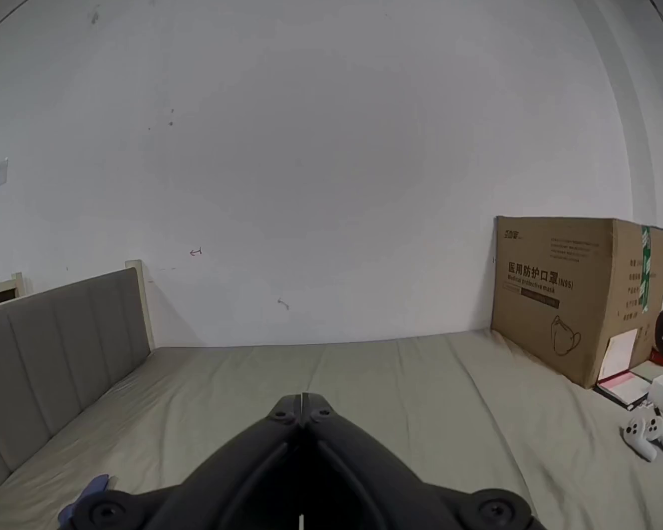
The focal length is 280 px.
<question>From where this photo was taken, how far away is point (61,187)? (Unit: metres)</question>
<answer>Along the camera's viewing axis, point (61,187) is 0.893 m out.</answer>
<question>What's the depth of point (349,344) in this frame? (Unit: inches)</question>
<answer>Point (349,344) appears at a camera distance of 42.0 in.</answer>
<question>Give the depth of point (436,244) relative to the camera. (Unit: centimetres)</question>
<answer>Point (436,244) is at a depth of 111.5 cm.</answer>
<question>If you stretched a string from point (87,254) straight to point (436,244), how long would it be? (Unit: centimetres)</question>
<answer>Taking depth into account, point (87,254) and point (436,244) are 151.0 cm apart.</answer>
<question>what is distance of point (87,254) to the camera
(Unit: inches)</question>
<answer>From where the picture was taken, point (87,254) is about 37.5 in away.</answer>
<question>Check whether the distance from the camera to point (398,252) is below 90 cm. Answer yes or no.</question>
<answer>No</answer>
